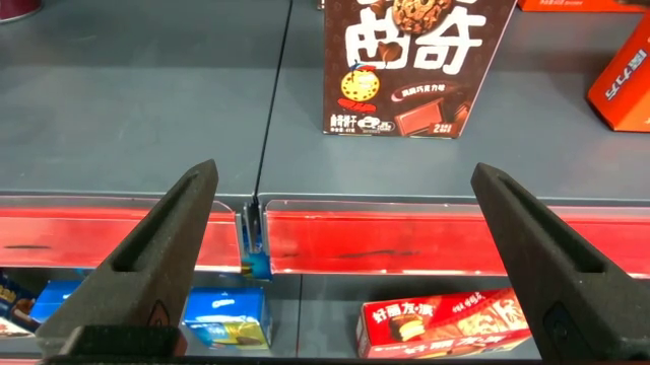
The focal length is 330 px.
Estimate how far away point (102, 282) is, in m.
0.069
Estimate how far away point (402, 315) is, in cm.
49.2
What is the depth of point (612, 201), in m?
0.218
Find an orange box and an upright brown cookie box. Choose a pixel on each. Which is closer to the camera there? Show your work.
Orange box: at (625, 81), depth: about 24.3 cm
Upright brown cookie box: at (406, 66), depth: about 21.2 cm
Comparison: 21.2 < 24.3
Closer: upright brown cookie box
